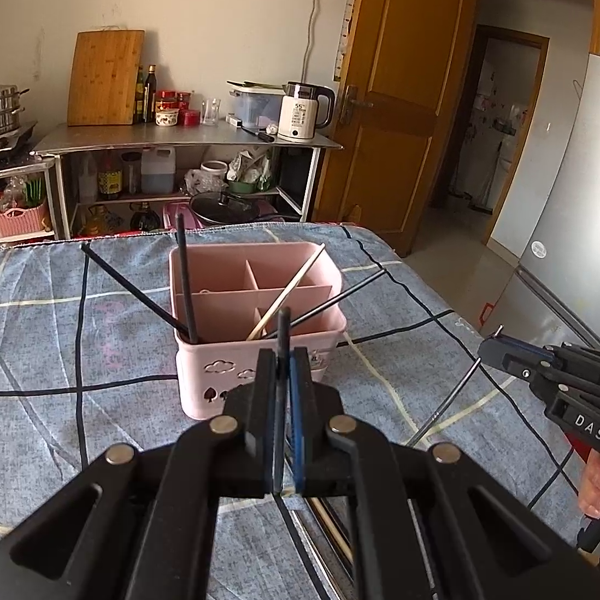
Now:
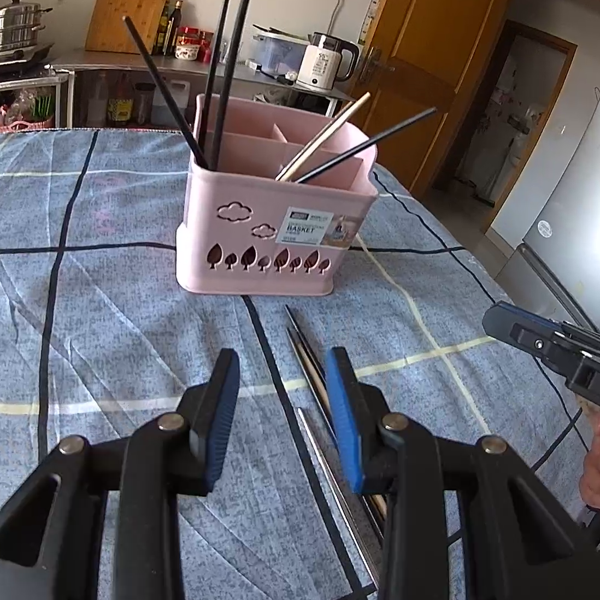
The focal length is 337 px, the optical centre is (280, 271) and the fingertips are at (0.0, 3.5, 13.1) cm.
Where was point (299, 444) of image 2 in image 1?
[294, 537]
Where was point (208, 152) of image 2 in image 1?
[186, 319]
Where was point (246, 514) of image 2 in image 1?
[257, 591]
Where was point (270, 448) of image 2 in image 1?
[272, 543]
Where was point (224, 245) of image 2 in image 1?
[216, 387]
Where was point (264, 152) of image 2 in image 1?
[240, 301]
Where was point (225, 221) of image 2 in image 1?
[213, 373]
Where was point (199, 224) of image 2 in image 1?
[191, 379]
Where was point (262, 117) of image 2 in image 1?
[235, 255]
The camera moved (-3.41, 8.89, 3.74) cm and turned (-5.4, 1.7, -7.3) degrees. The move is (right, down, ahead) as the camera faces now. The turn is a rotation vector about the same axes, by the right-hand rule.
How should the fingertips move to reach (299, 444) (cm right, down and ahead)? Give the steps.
Same point in image 1: (294, 537)
Lens distortion: too large to triangulate
Depth ~ 19.8 cm
Right of the camera ~ 1.3 cm
Down from the camera ~ 11.2 cm
Offset = (right, down, depth) - fingertips = (1.3, 11.2, 19.8) - (0.0, 3.5, 13.1) = (1.3, 7.7, 6.7) cm
Would the fingertips close on that exact spot? no
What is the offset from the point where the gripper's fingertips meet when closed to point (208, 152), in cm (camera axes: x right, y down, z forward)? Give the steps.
Same point in image 1: (186, 319)
Lens distortion: small
With the camera's turn undone = (186, 319) rotated by (5.4, -1.7, 7.3) degrees = (173, 274)
Parallax in y = 274 - 152 = 122 px
Pixels from centre = 274 - 271 = 3 px
Depth = (focal length * move down - pixels from centre * move ahead) / parallax = (337 * 8.89 - 3 * 3.74) / 122 = (2995.93 - 11.22) / 122 = 2984.71 / 122 = 24.5 cm
Right of the camera ~ -5.6 cm
Down from the camera ~ -9.2 cm
Offset = (right, down, depth) - fingertips = (-5.6, -9.2, 24.5) - (0.0, 3.5, 13.1) = (-5.6, -12.7, 11.4) cm
Would the fingertips close on that exact spot? no
